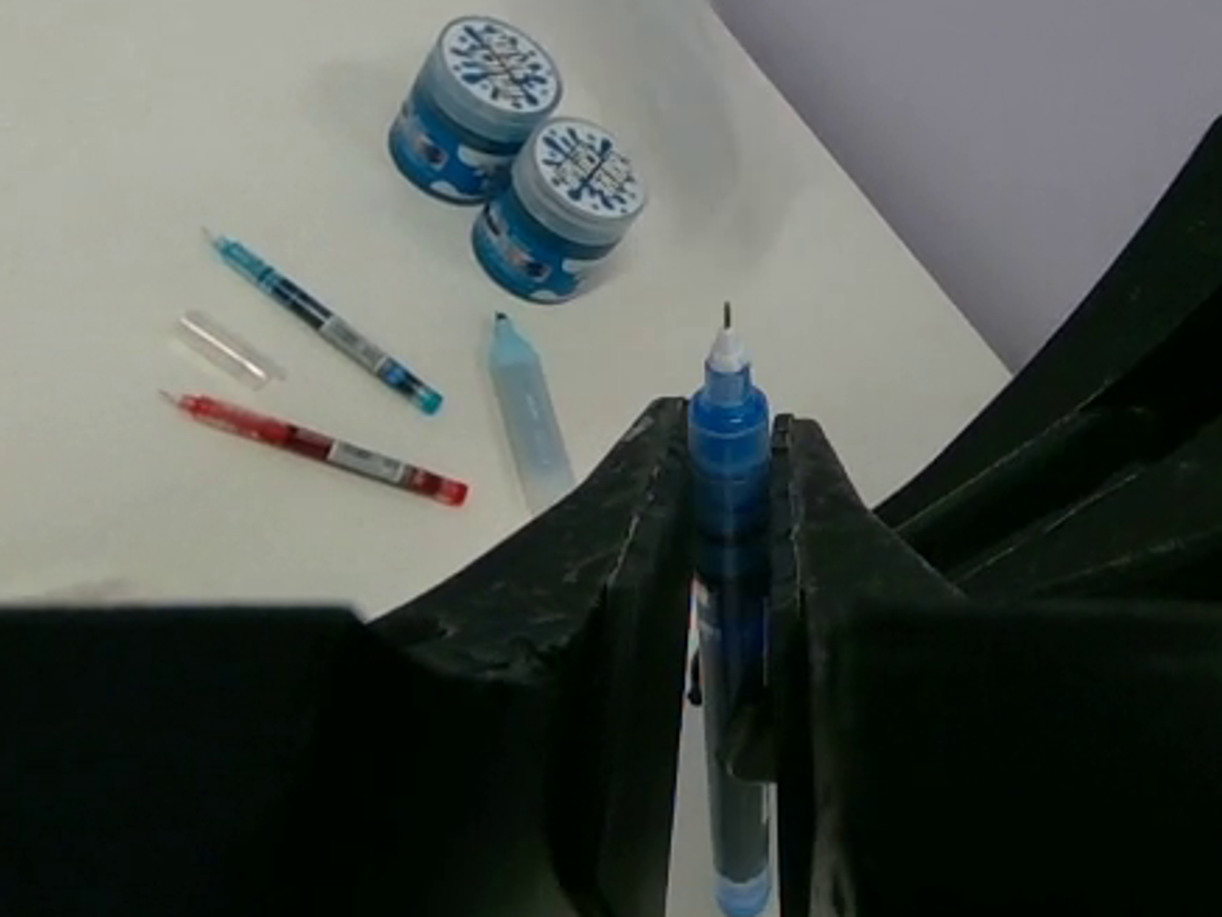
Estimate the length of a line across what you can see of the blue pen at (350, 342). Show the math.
Physical size: about 12.2 cm
Endpoints: (207, 231), (436, 409)
Size in pixels = sqrt((436 - 207)^2 + (409 - 231)^2) = 290 px
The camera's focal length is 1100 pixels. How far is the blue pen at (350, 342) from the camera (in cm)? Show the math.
Distance = focal length * physical size / size in pixels = 1100 * 12.2 / 290 = 46.3 cm
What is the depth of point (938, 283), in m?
0.82
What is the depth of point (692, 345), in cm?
59.6
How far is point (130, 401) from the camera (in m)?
0.41
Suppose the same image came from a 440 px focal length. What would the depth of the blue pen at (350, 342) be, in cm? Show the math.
Distance = focal length * physical size / size in pixels = 440 * 12.2 / 290 = 18.5 cm
